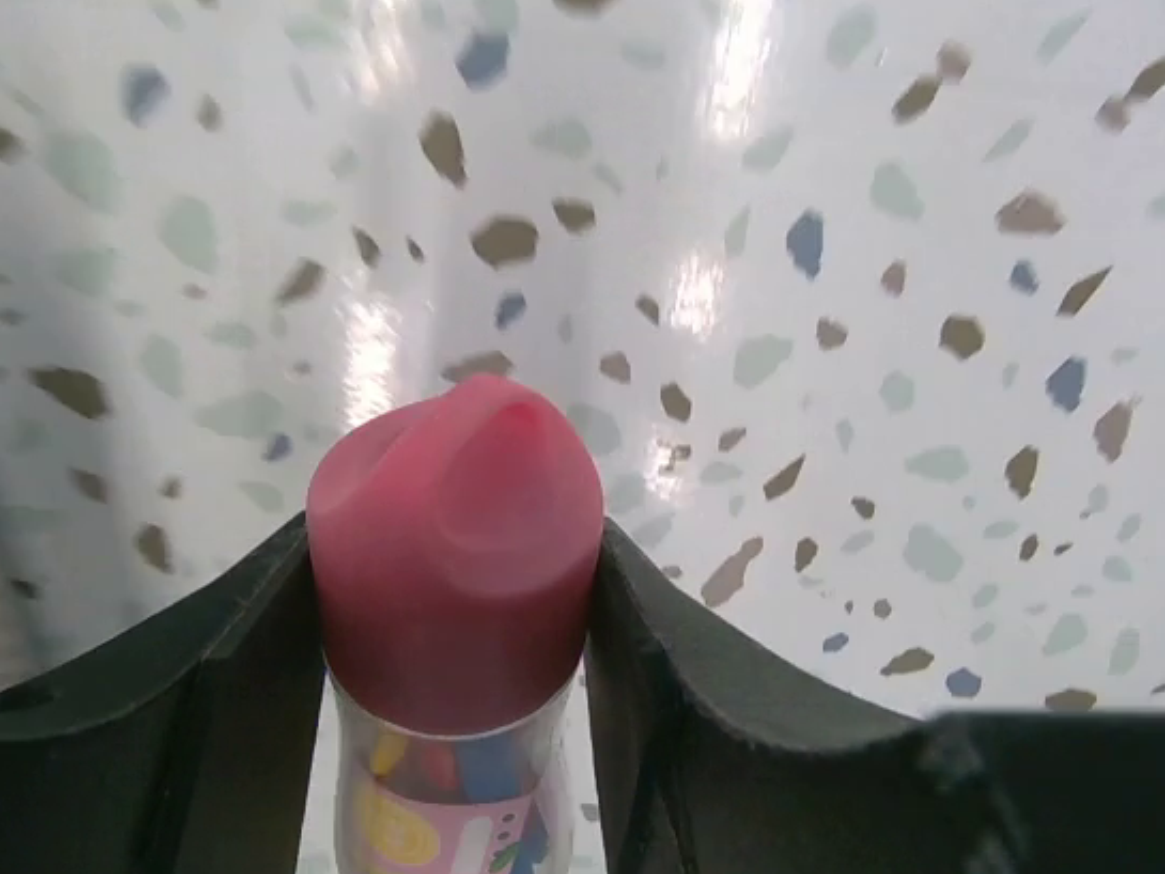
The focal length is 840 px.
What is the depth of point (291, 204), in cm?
23.4
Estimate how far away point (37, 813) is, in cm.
5.1
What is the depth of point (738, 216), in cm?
24.1
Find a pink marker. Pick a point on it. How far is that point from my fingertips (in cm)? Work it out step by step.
Where the fingertips would meet: pixel (456, 529), depth ~ 14.8 cm
Pink marker: pixel (458, 503), depth ~ 10.2 cm
Ahead = object depth - fingertip depth = 10.2 - 14.8 = -4.6 cm
Right of the fingertips ~ 0.3 cm
Down from the fingertips ~ -1.1 cm
Distance = sqrt(ahead**2 + right**2 + down**2) = sqrt((-4.6)**2 + 0.3**2 + (-1.1)**2) = 4.7 cm
